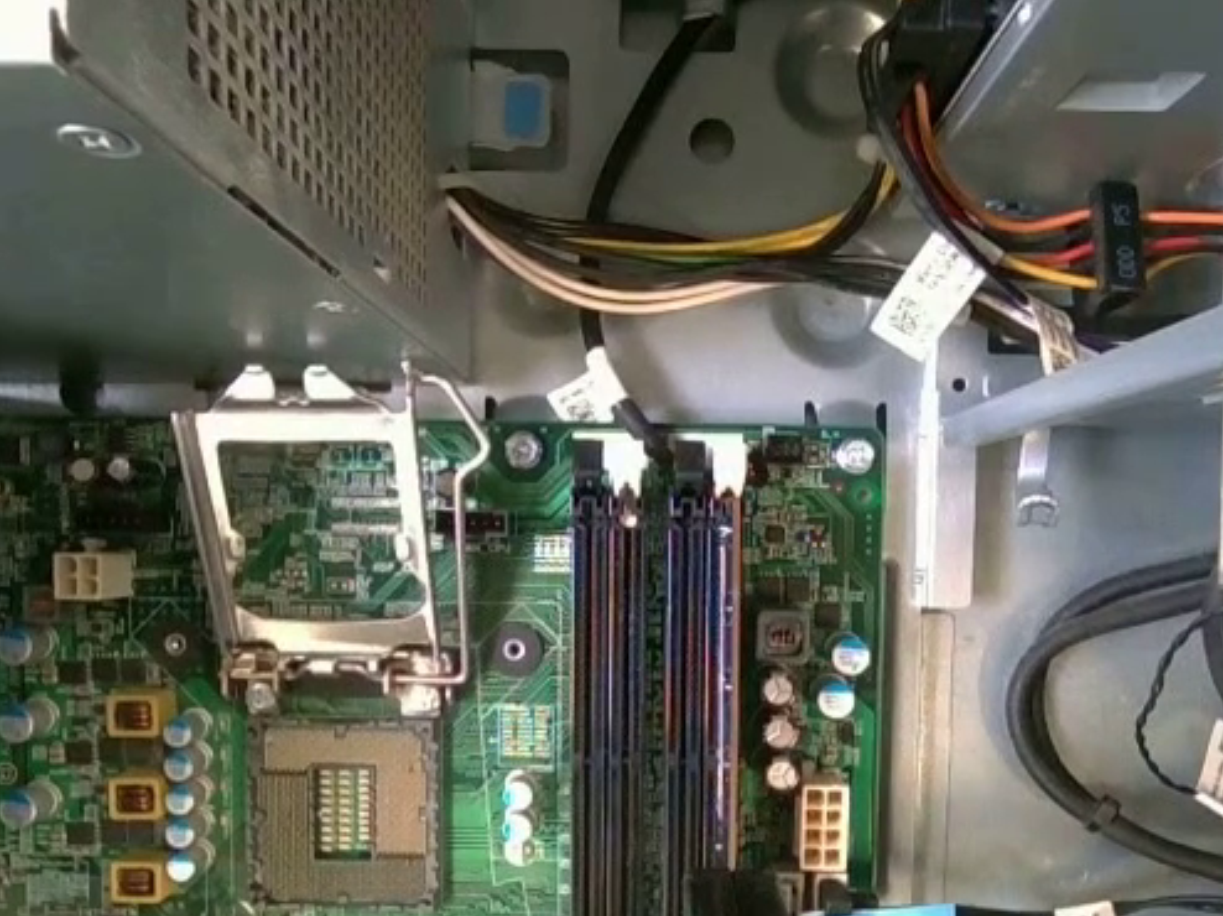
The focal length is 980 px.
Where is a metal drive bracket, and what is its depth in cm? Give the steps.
Position in the image: (397, 649)
Endpoints: (199, 539), (464, 539)
Size in the image = 464 - 199 = 265 px
True size ≈ 5.3 cm
Depth = focal length * true size / size in the image = 980 * 5.3 / 265 = 19.6 cm
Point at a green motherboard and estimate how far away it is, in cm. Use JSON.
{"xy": [154, 890], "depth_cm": 21.3}
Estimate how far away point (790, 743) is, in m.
0.204
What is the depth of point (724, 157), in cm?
21.8
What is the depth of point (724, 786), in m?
0.206
